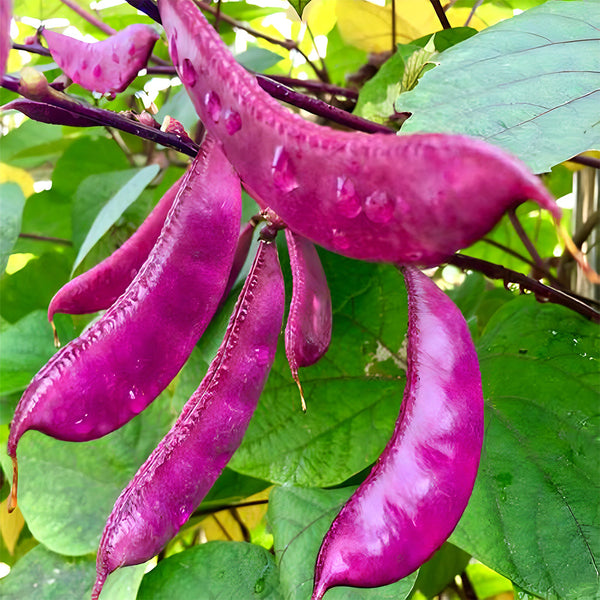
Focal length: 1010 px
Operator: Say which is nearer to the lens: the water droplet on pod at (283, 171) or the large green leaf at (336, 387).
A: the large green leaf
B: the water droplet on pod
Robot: B: the water droplet on pod
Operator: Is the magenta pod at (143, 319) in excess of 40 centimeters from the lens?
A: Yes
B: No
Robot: B: No
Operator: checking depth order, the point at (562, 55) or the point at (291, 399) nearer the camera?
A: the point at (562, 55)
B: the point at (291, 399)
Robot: A: the point at (562, 55)
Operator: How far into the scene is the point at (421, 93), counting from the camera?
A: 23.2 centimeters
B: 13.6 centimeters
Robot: A: 23.2 centimeters
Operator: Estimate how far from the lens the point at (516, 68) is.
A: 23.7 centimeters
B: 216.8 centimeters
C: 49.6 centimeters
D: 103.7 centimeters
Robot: A: 23.7 centimeters
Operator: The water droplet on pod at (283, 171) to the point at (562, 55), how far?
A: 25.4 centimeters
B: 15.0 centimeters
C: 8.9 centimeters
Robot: C: 8.9 centimeters
